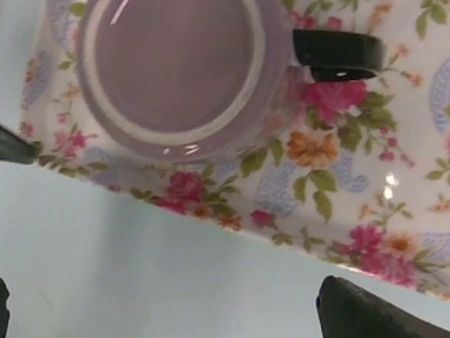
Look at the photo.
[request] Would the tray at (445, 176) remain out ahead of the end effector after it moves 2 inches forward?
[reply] yes
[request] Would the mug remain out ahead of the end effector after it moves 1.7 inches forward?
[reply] yes
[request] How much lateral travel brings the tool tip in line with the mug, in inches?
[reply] right: 0.4
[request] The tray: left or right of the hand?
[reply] right
